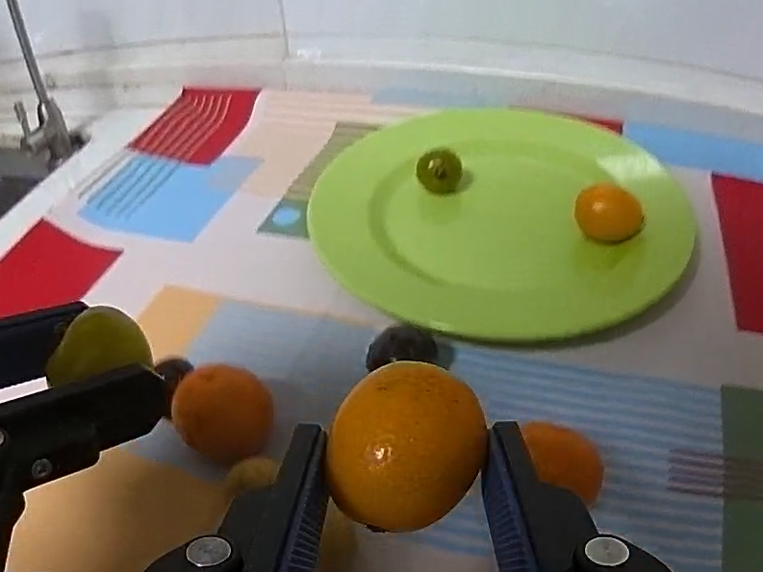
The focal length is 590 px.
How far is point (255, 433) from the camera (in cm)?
22.2
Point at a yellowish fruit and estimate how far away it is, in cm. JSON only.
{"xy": [99, 341], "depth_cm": 12.9}
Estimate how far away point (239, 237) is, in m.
0.350
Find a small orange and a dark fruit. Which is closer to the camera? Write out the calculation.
Small orange: pixel (409, 433), depth ≈ 10.8 cm
Dark fruit: pixel (404, 341), depth ≈ 24.8 cm
Depths: 10.8 < 24.8
Closer: small orange
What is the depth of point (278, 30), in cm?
45.9
